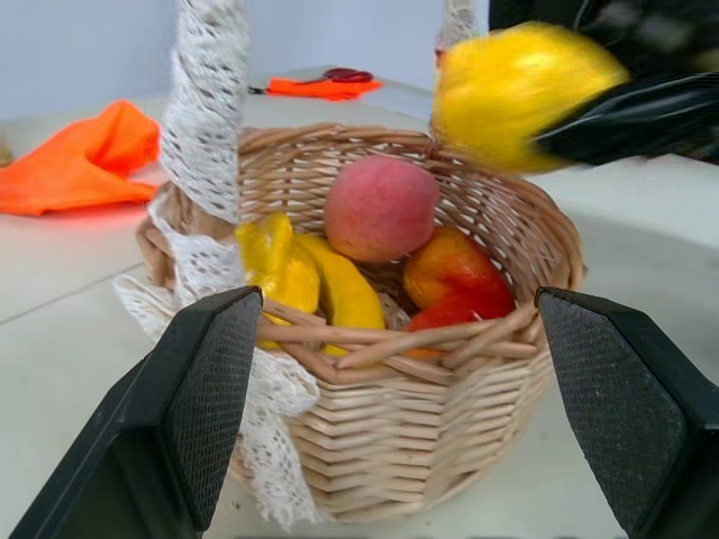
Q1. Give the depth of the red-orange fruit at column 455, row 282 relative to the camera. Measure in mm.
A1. 246 mm

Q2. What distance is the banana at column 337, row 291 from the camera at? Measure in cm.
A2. 24.5 cm

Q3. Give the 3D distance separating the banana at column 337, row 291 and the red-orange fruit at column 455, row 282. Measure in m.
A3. 0.065 m

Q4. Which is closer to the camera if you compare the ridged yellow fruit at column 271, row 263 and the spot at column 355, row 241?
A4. The ridged yellow fruit at column 271, row 263

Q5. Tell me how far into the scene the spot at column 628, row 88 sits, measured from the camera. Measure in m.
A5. 0.125 m

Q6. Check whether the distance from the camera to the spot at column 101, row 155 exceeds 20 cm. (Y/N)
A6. Y

